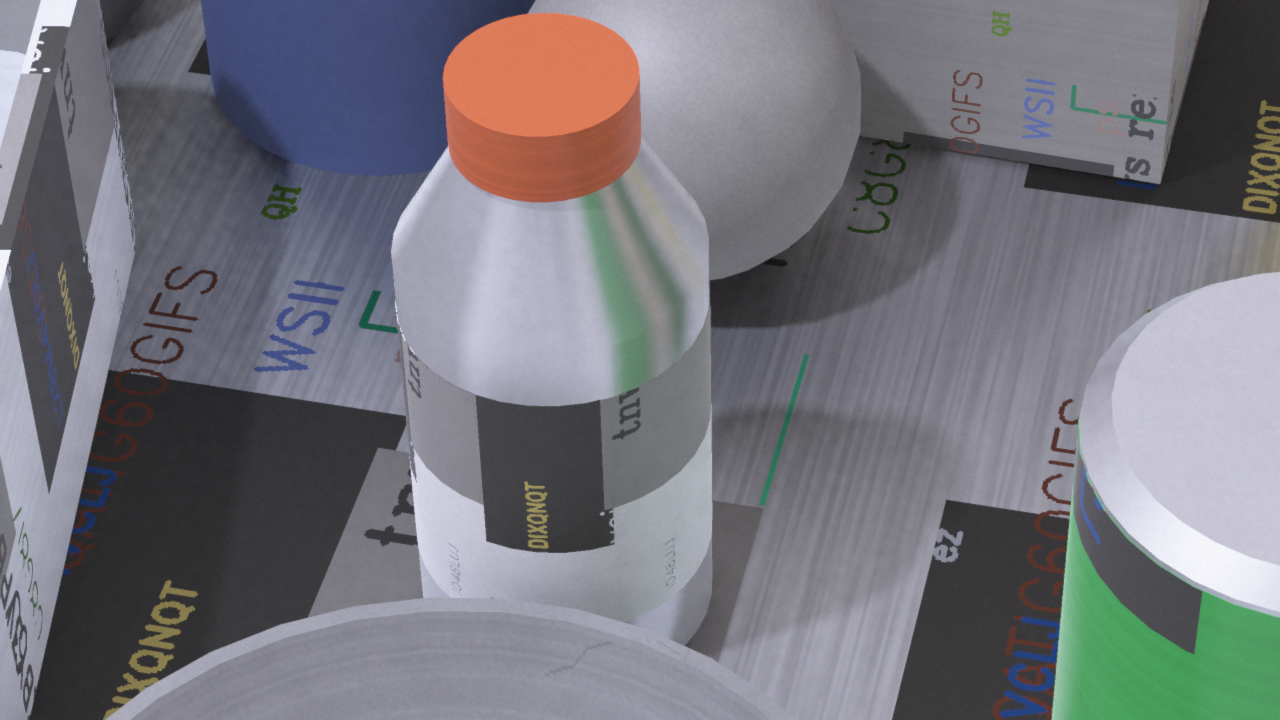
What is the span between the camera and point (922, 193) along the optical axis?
693mm

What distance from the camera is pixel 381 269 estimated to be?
0.680 meters

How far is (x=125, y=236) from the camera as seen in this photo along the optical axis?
676mm

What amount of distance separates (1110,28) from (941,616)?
12.7cm

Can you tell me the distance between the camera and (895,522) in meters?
0.629

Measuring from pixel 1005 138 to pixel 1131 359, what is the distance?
0.717 feet

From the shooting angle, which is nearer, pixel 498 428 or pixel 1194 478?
pixel 1194 478

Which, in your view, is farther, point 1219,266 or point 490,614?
point 1219,266

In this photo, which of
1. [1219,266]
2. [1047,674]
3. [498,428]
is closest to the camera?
[498,428]

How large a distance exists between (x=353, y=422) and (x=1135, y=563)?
0.220m

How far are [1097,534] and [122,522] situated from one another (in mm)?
222

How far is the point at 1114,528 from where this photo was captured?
1.530 ft

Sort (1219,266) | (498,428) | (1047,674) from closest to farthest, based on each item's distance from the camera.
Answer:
(498,428) → (1047,674) → (1219,266)

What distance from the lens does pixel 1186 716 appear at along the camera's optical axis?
47.4 centimetres

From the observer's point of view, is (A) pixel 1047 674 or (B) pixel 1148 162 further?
(B) pixel 1148 162

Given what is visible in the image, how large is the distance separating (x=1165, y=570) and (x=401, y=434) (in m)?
0.219

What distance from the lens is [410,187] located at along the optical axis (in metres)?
0.697

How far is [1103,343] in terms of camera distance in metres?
0.661

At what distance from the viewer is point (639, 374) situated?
1.824 feet

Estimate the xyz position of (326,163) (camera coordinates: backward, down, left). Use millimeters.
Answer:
(-700, -39, 62)

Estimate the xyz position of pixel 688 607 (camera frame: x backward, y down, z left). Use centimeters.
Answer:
(-60.3, 4.2, -0.8)

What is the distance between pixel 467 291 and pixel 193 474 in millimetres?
112

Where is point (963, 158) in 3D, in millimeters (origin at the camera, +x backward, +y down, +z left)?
(-700, -40, -64)
